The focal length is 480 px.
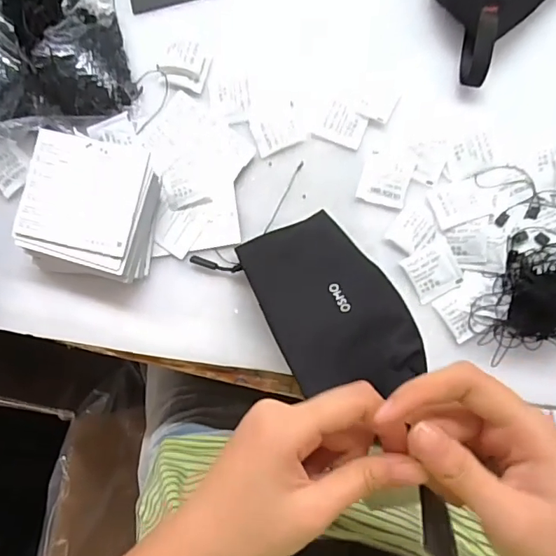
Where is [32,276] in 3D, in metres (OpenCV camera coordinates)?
(-0.224, 0.001, 0.440)

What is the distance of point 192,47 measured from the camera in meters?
0.471

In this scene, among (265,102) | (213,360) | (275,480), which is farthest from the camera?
(265,102)

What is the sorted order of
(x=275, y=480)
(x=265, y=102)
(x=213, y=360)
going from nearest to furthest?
1. (x=275, y=480)
2. (x=213, y=360)
3. (x=265, y=102)

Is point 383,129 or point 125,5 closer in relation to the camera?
point 383,129

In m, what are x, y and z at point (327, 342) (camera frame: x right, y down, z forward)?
(0.034, 0.047, 0.337)

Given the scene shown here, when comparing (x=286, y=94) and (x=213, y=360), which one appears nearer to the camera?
(x=213, y=360)

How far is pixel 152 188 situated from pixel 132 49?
0.478ft

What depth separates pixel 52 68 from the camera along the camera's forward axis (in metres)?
0.436

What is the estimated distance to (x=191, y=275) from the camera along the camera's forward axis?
16.78 inches

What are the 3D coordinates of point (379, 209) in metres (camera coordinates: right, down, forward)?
(0.086, -0.054, 0.428)

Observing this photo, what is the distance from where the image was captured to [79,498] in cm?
58.5

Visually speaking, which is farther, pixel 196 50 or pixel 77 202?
pixel 196 50

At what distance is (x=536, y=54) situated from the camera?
44.9cm

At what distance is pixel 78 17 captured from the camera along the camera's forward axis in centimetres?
46.1

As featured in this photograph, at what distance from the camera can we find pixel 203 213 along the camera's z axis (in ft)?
1.434

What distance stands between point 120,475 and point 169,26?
56.1 centimetres

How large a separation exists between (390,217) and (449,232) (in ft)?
0.163

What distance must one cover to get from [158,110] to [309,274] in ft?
0.712

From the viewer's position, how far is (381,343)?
0.328m

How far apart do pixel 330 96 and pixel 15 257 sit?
319mm

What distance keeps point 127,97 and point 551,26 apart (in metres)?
0.367

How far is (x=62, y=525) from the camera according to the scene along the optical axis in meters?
0.559
